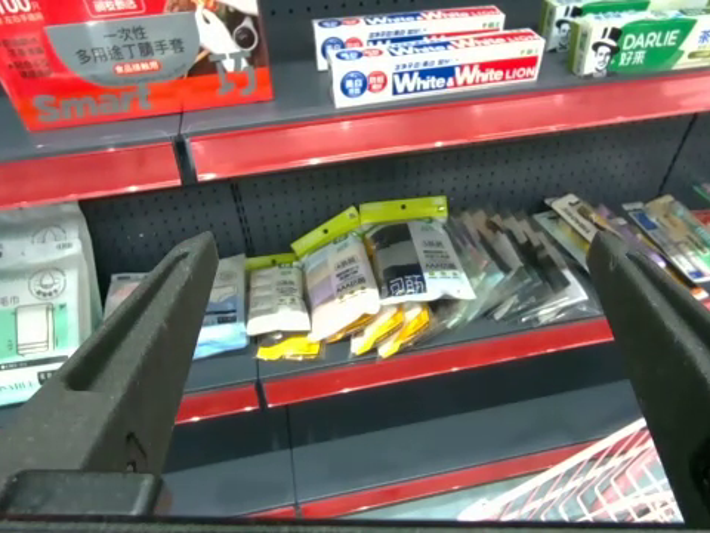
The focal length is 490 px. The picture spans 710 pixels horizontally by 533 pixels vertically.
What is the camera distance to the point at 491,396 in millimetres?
1135

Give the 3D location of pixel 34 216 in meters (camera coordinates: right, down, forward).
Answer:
(-0.514, -0.079, 0.785)

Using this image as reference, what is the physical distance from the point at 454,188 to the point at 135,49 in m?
0.64

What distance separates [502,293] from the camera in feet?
2.63

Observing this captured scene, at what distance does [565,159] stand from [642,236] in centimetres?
21.8

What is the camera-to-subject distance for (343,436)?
1.10 metres

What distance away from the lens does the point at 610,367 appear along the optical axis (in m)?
1.15

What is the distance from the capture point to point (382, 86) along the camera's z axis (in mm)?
471

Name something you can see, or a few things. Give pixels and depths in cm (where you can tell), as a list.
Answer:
- shelf (453, 141)
- red box (127, 59): 44.6 cm

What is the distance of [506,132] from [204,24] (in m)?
0.31

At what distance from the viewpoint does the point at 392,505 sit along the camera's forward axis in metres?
1.04

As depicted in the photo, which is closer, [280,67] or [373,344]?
[280,67]

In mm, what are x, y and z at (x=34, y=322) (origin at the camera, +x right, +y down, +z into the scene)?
(-490, 85, 748)

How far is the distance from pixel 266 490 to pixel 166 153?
2.674 feet

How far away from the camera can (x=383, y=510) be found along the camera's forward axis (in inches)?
40.34

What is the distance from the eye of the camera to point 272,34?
65.6 cm

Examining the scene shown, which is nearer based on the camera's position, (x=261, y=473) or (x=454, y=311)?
(x=454, y=311)

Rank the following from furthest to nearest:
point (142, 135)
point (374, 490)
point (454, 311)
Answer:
point (374, 490) > point (454, 311) > point (142, 135)
